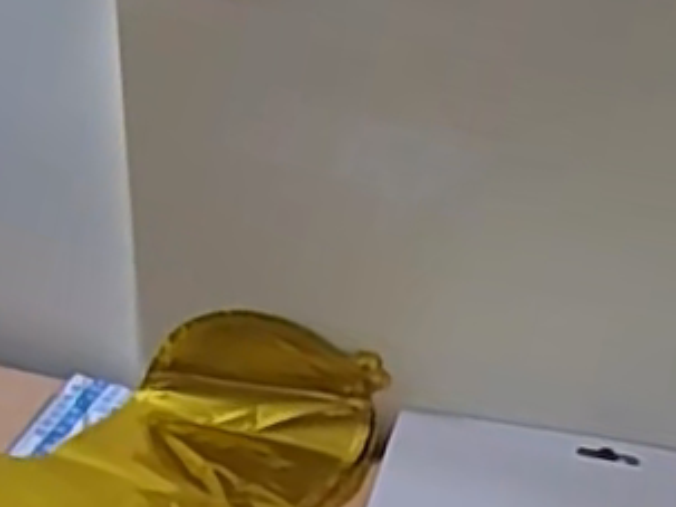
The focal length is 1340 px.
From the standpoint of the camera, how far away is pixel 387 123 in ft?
2.454

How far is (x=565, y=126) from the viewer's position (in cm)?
74.8

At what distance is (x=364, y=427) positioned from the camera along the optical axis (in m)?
0.647

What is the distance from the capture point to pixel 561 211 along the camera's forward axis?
750 mm

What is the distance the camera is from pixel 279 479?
61.9cm

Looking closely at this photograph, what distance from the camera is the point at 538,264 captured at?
2.468 feet

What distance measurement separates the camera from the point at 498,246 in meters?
0.756

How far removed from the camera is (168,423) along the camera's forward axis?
65.5cm

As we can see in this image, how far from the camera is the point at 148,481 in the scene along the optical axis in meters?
0.614
